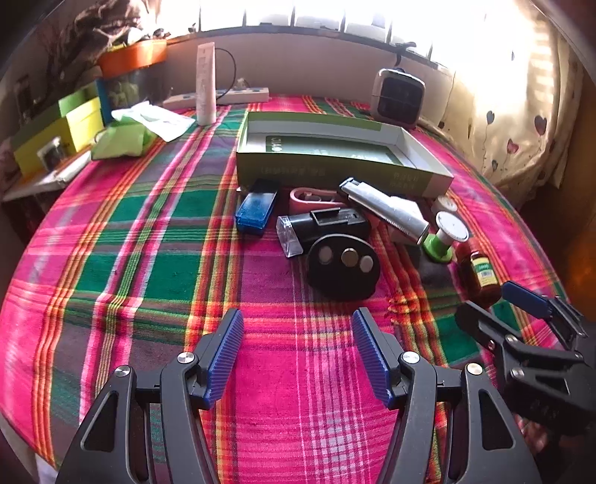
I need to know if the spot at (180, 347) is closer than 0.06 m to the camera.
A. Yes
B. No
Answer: B
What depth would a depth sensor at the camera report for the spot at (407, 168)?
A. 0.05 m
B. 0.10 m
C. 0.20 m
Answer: C
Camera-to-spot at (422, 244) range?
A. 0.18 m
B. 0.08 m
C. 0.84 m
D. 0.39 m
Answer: A
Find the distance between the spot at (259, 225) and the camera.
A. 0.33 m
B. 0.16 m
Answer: B
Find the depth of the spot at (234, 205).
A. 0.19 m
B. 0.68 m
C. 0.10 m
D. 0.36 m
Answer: A
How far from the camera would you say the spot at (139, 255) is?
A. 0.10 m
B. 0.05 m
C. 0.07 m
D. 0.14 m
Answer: D
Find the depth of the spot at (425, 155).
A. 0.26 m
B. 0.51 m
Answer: A
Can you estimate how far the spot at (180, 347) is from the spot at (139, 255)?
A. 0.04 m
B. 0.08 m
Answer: B
